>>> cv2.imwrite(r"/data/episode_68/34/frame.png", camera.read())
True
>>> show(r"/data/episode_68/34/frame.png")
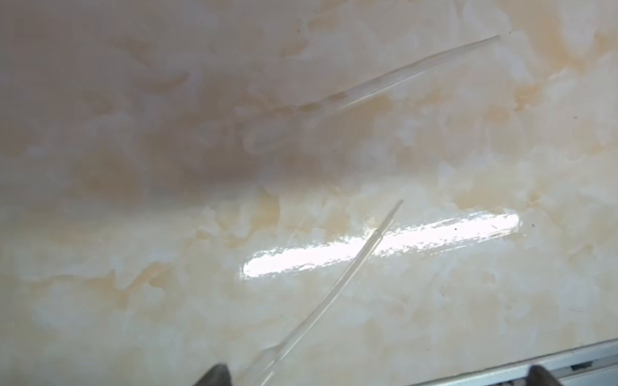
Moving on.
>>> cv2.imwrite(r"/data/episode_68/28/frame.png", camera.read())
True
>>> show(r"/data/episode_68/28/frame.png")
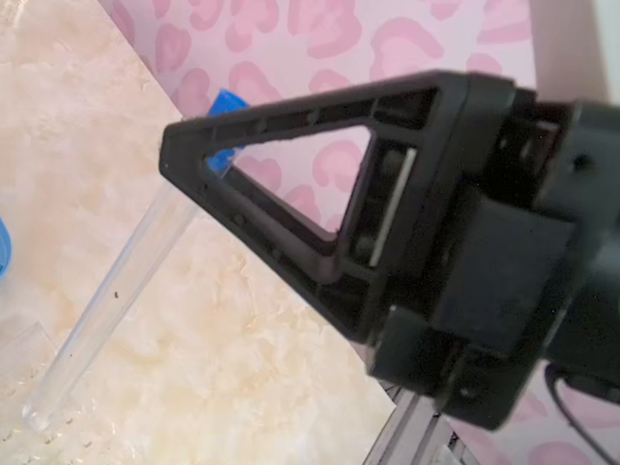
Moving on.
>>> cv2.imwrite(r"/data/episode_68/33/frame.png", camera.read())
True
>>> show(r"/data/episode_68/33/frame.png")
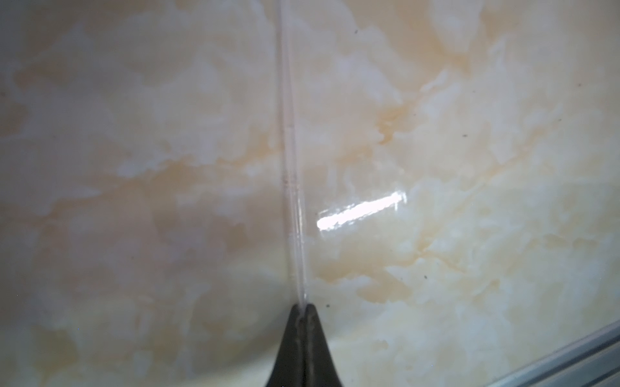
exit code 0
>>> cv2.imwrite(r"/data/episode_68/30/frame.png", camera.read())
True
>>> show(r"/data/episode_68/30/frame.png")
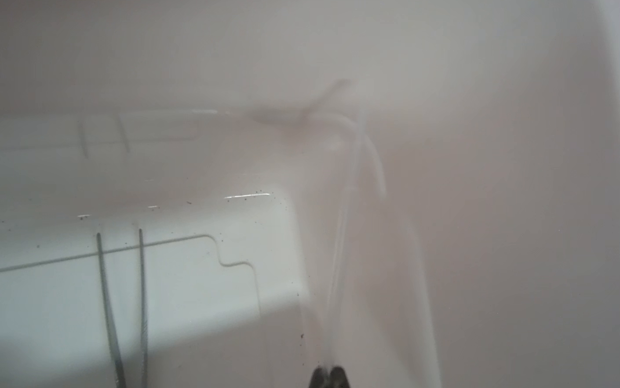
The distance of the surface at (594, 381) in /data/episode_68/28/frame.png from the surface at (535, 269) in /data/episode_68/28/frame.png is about 55 millimetres.
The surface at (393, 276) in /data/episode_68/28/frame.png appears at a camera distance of 136 millimetres.
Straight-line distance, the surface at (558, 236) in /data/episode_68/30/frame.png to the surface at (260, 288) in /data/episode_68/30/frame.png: 165 millimetres.
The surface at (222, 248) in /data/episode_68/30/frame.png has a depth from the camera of 186 millimetres.
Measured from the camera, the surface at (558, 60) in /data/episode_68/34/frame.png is 176 millimetres away.
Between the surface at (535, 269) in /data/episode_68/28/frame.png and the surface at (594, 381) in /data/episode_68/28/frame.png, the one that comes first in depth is the surface at (535, 269) in /data/episode_68/28/frame.png.
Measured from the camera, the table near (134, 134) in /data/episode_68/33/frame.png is 72 millimetres away.
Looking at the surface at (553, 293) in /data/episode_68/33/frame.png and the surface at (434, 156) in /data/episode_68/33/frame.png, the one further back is the surface at (553, 293) in /data/episode_68/33/frame.png.
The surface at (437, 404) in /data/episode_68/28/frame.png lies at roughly 125 millimetres from the camera.
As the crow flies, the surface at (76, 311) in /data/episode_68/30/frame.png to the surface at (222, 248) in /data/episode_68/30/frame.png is 78 millimetres.
